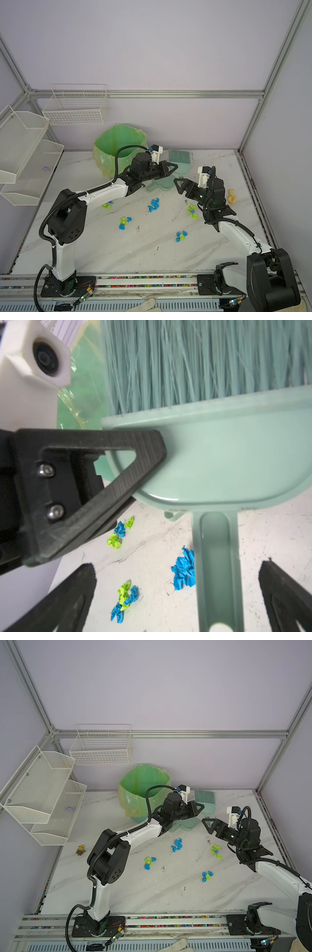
**the depth at the mint dustpan at x=239, y=455? Answer in inches. Say it as you would aloud.**
three inches

**the depth at the spot at x=67, y=525? Answer in inches. Say it as you would aloud.**
four inches

**the depth at the spot at x=40, y=537? Answer in inches. Say it as you would aloud.**
four inches

**the depth at the spot at x=169, y=448? Answer in inches. Say it as you would aloud.**
four inches

**the depth at the spot at x=164, y=600? Answer in inches. Say it as you would aloud.**
twelve inches

**the depth at the spot at x=8, y=363? Answer in inches. Say it as you would aloud.**
four inches

